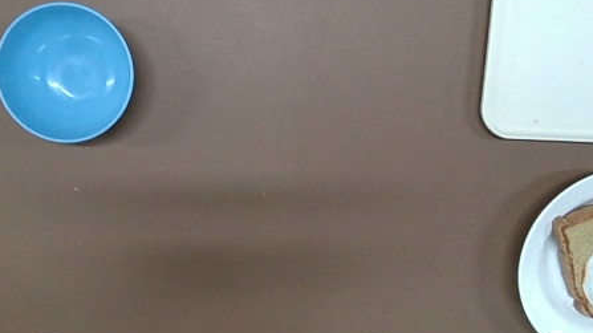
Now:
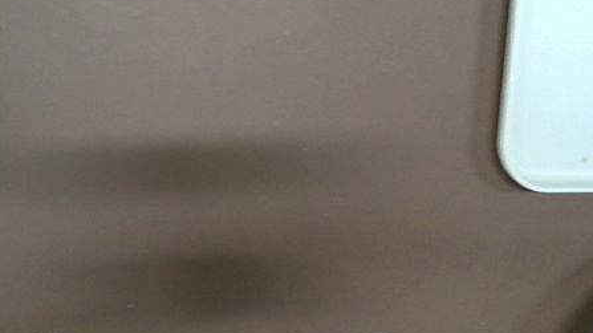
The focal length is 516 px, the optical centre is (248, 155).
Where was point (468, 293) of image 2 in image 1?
[462, 199]
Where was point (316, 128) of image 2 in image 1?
[374, 95]
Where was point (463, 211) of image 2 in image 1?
[460, 148]
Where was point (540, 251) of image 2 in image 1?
[508, 175]
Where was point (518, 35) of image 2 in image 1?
[493, 45]
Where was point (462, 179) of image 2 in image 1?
[459, 129]
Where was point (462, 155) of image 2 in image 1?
[459, 115]
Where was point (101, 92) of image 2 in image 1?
[257, 72]
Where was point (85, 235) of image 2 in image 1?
[243, 150]
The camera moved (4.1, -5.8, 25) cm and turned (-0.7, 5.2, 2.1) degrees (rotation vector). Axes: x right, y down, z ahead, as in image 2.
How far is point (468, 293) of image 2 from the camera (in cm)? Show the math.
Same point in image 1: (462, 199)
Lens distortion: small
Corrected for the turn = (462, 199) rotated by (0.7, -5.2, -2.1) degrees = (410, 185)
Shift in y = 185 − 293 = -108 px
Pixels from centre = 185 − 155 = 30 px
Depth = (focal length × move down − pixels from centre × move ahead) / shift = (516 × (-5.8) − 30 × 25) / (-108) = (-2992.8 − 750) / (-108) = -3742.8 / (-108) = 34.7 cm
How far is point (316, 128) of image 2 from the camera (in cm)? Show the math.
Same point in image 1: (374, 95)
Lens distortion: small
Corrected for the turn = (374, 95) rotated by (0.7, -5.2, -2.1) degrees = (323, 86)
Shift in y = 86 − 128 = -42 px
Pixels from centre = 86 − 155 = -69 px
Depth = (focal length × move down − pixels from centre × move ahead) / shift = (516 × (-5.8) − (-69) × 25) / (-42) = (-2992.8 − (-1725)) / (-42) = -1267.8 / (-42) = 30.2 cm
